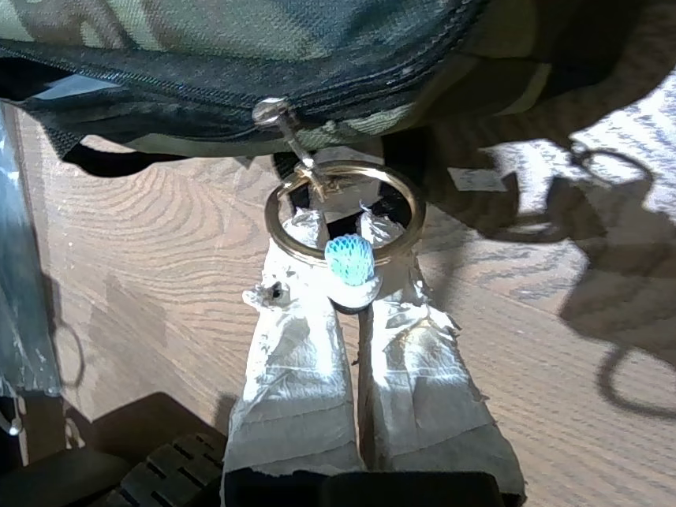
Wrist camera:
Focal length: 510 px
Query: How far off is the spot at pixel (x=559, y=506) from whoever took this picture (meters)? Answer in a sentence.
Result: That's 0.291 metres.
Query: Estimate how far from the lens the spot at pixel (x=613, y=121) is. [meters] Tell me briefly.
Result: About 0.233 metres.
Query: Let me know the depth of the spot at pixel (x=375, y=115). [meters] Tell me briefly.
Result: 0.130 metres.
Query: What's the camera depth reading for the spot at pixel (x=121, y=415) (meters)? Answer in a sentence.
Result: The camera is 0.552 metres from the spot at pixel (x=121, y=415).
